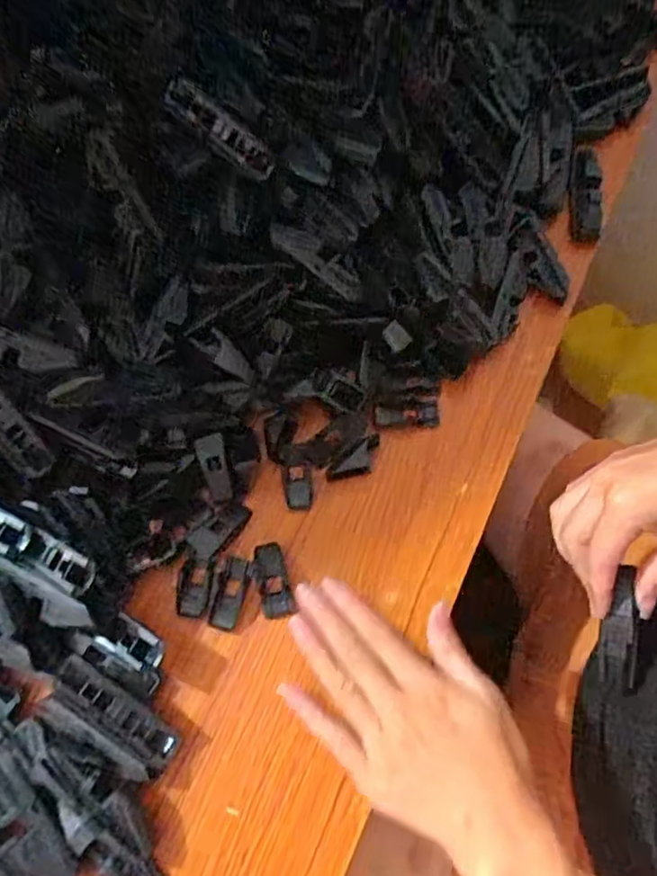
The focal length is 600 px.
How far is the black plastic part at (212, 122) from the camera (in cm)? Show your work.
Endpoints: (167, 86), (271, 173)
Real size: about 8.0 cm
Size in pixels = sqrt((271 - 167)^2 + (173 - 86)^2) = 136 px
Distance from the camera = focal length * real size / size in pixels = 600 * 8.0 / 136 = 35.3 cm
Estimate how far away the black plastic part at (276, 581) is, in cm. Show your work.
Endpoints: (264, 544), (281, 619)
Real size: about 4.5 cm
Size in pixels = sqrt((281 - 264)^2 + (619 - 544)^2) = 77 px
Distance from the camera = focal length * real size / size in pixels = 600 * 4.5 / 77 = 35.1 cm
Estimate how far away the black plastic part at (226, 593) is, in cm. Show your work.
Endpoints: (239, 557), (220, 631)
Real size: about 4.4 cm
Size in pixels = sqrt((239 - 220)^2 + (631 - 557)^2) = 76 px
Distance from the camera = focal length * real size / size in pixels = 600 * 4.4 / 76 = 34.7 cm
